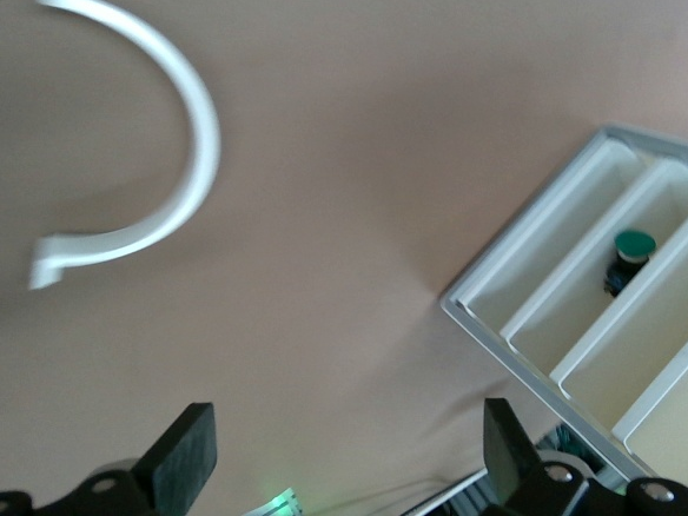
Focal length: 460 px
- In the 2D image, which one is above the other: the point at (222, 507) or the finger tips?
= the finger tips
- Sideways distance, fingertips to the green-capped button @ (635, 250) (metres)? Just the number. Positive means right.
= +0.269
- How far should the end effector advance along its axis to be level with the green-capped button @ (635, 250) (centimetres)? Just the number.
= 30.0
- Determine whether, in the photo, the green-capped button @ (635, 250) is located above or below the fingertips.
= above
